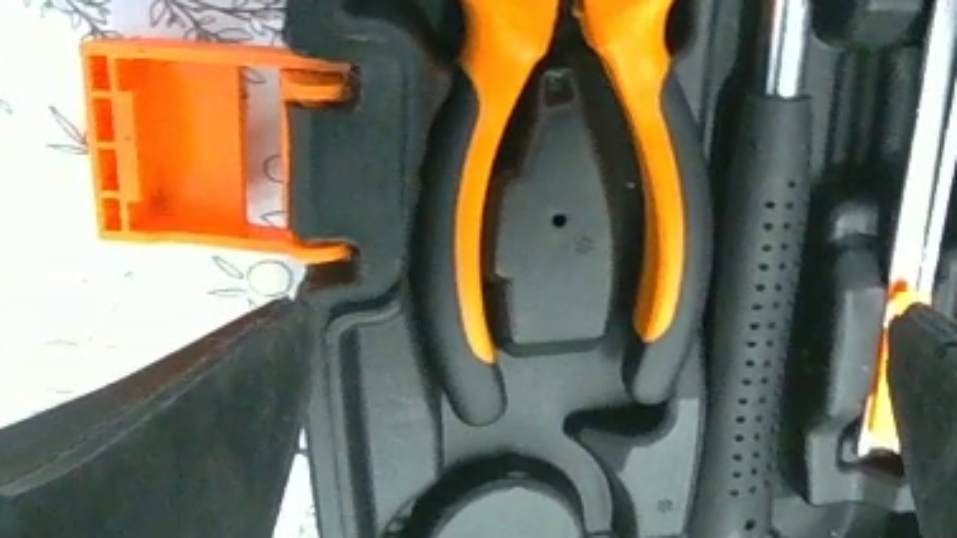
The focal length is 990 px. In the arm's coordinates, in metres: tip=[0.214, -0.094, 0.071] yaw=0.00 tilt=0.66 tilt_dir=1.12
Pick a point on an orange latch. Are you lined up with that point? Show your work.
Orange latch: at (184, 140)
Spot straight below the gripper: (529, 239)
Gap right in the image ≈ -0.060 m
Gap up in the image ≈ 0.020 m
Image right, in the arm's axes = (cos(yaw), sin(yaw)) = (cos(0.00), sin(0.00)) = (1.000, 0.000)
Image up, in the arm's axes = (-sin(yaw), cos(yaw)) = (0.000, 1.000)
Move = gap right × image right + gap up × image up = -0.060 × (1.000, 0.000) + 0.020 × (0.000, 1.000) = (-0.060, 0.020) m
New position = tip + move = (0.214, -0.094) + (-0.060, 0.020) = (0.154, -0.074) m
Length of the move = √((-0.060)² + 0.020²) = 0.063 m
Lined up (within 0.02 m)? 0.063 ≥ 0.02, so no
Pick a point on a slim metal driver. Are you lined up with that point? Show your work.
Slim metal driver: at (945, 64)
Spot straight below the gripper: (529, 239)
Gap right in the image ≈ 0.085 m
Gap up in the image ≈ 0.030 m
Image right, in the arm's axes = (cos(yaw), sin(yaw)) = (cos(0.00), sin(0.00)) = (1.000, 0.000)
Image up, in the arm's axes = (-sin(yaw), cos(yaw)) = (0.000, 1.000)
Move = gap right × image right + gap up × image up = 0.085 × (1.000, 0.000) + 0.030 × (0.000, 1.000) = (0.085, 0.030) m
New position = tip + move = (0.214, -0.094) + (0.085, 0.030) = (0.299, -0.064) m
Length of the move = √(0.085² + 0.030²) = 0.090 m
Lined up (within 0.02 m)? 0.090 ≥ 0.02, so no
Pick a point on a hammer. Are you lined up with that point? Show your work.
Hammer: at (778, 242)
Spot straight below the gripper: (529, 239)
Gap right in the image ≈ 0.051 m
Gap up in the image ≈ -0.005 m
Image right, in the arm's axes = (cos(yaw), sin(yaw)) = (cos(0.00), sin(0.00)) = (1.000, 0.000)
Image up, in the arm's axes = (-sin(yaw), cos(yaw)) = (0.000, 1.000)
Move = gap right × image right + gap up × image up = 0.051 × (1.000, 0.000) + (-0.005) × (0.000, 1.000) = (0.051, -0.005) m
New position = tip + move = (0.214, -0.094) + (0.051, -0.005) = (0.265, -0.099) m
Length of the move = √(0.051² + (-0.005)²) = 0.051 m
Lined up (within 0.02 m)? 0.051 ≥ 0.02, so no
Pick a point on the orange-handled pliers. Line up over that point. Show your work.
Orange-handled pliers: at (646, 46)
Spot straight below the gripper: (529, 239)
Gap right in the image ≈ 0.021 m
Gap up in the image ≈ 0.036 m
Image right, in the arm's axes = (cos(yaw), sin(yaw)) = (cos(0.00), sin(0.00)) = (1.000, 0.000)
Image up, in the arm's axes = (-sin(yaw), cos(yaw)) = (0.000, 1.000)
Move = gap right × image right + gap up × image up = 0.021 × (1.000, 0.000) + 0.036 × (0.000, 1.000) = (0.021, 0.036) m
New position = tip + move = (0.214, -0.094) + (0.021, 0.036) = (0.235, -0.058) m
Length of the move = √(0.021² + 0.036²) = 0.042 m
Already lined up (within 0.02 m)? 0.042 ≥ 0.02, so no
